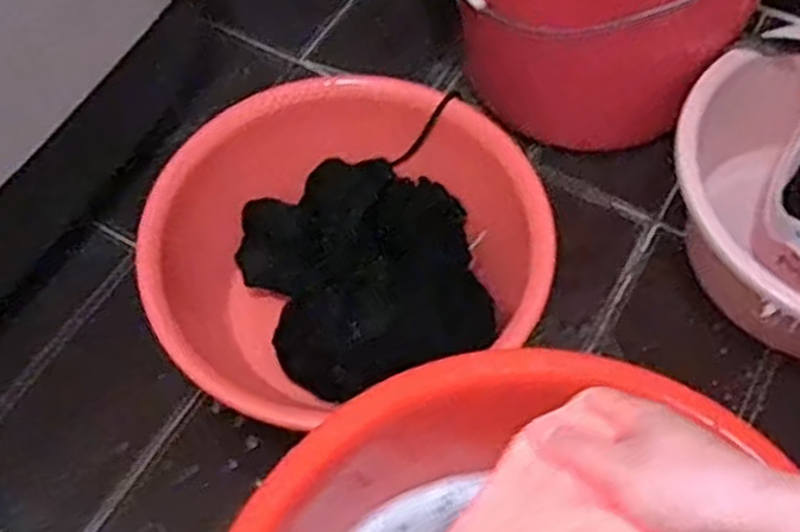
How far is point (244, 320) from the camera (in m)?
0.723
